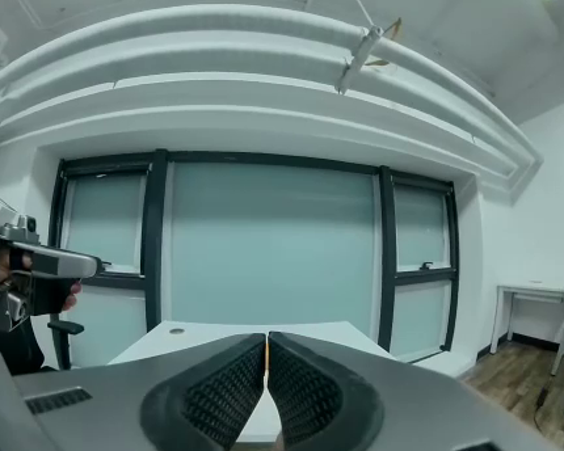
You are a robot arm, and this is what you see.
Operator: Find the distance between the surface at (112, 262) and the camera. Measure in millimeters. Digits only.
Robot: 1133
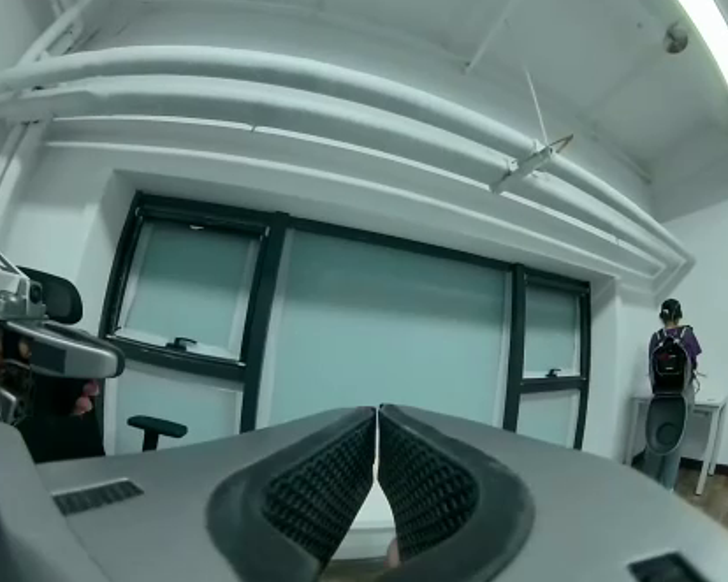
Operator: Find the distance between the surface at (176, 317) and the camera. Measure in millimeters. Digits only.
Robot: 1384
